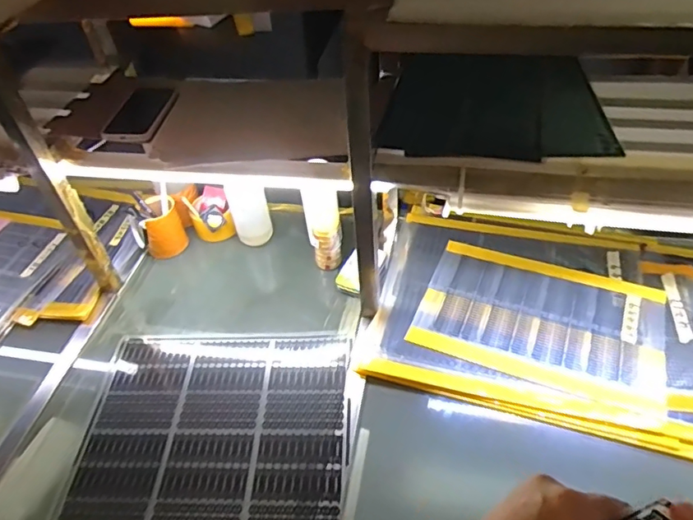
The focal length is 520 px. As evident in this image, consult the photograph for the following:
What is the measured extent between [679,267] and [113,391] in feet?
3.216

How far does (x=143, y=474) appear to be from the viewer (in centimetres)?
71.0

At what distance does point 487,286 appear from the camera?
928mm

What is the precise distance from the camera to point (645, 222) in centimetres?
67.9

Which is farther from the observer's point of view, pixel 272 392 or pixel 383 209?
pixel 383 209

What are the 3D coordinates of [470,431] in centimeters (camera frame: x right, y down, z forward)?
(18.0, 24.9, 75.9)

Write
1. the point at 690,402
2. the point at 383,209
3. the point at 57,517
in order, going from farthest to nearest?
the point at 383,209, the point at 690,402, the point at 57,517

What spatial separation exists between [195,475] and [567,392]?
54.4 cm

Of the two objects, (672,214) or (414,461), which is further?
(414,461)

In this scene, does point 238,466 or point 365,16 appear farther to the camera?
point 238,466

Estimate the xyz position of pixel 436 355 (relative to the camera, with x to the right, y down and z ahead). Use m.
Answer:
(0.142, 0.152, 0.831)

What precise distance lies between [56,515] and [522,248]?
851 millimetres

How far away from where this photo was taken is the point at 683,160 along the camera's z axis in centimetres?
66.5

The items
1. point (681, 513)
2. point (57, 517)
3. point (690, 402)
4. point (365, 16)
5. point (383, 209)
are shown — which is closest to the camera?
point (681, 513)

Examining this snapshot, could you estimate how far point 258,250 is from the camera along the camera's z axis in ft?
3.512

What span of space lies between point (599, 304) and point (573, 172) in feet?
1.075

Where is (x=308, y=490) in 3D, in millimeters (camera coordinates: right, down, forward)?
(-51, 308, 695)

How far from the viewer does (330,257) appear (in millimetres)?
952

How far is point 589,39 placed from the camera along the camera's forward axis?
591mm

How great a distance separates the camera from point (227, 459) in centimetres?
72.1

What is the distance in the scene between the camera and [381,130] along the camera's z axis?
86.3cm

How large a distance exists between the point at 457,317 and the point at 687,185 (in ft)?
1.248

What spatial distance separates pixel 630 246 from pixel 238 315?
0.734m
